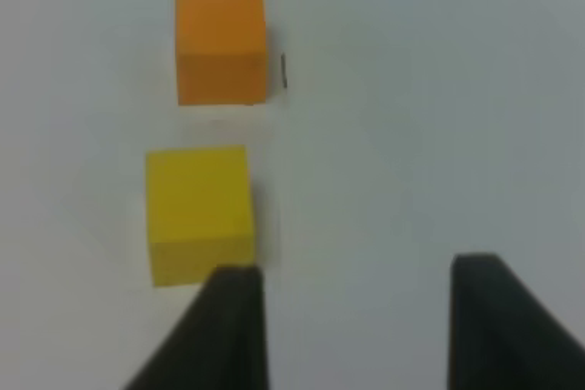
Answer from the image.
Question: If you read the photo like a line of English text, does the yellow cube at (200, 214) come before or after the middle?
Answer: Before.

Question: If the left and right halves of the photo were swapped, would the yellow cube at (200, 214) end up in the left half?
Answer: No.

